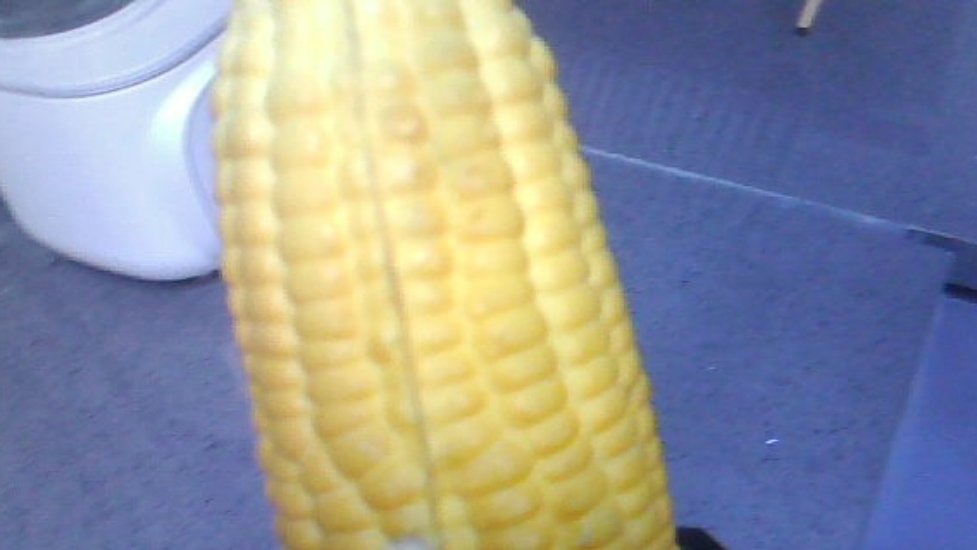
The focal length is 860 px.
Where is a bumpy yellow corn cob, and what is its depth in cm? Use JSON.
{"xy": [460, 456], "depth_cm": 8.7}
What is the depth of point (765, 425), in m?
0.510
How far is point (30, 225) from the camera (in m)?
0.588
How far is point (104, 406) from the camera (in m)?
0.542
